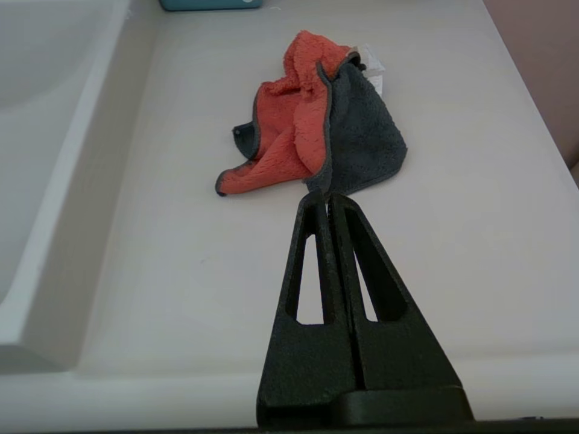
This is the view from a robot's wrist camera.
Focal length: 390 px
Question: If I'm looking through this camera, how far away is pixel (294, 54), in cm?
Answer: I'd estimate 34.4 cm.

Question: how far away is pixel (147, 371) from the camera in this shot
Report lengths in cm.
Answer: Maybe 25.2 cm.

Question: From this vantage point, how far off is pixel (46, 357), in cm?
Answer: Roughly 23.4 cm from the viewpoint.

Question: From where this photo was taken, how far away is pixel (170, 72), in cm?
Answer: Roughly 39.9 cm.

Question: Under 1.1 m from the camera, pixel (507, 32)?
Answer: Yes.

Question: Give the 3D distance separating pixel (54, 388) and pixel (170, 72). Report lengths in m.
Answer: Straight line: 0.298 m.

